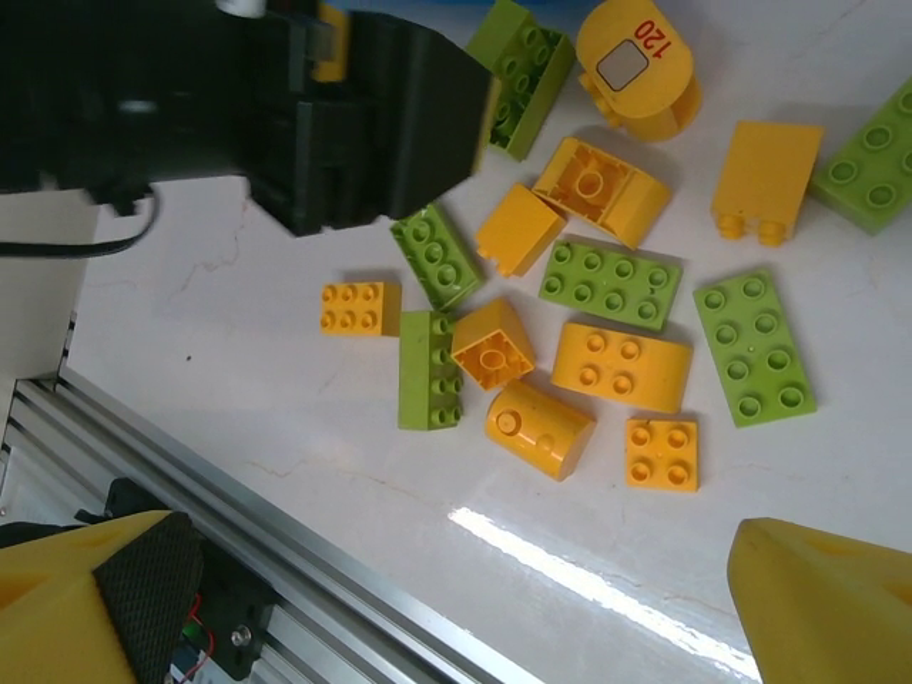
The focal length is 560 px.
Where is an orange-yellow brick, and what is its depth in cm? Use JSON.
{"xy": [629, 369], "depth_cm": 25.6}
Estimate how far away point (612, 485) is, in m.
0.275
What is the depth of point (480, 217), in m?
0.320
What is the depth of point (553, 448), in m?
0.260
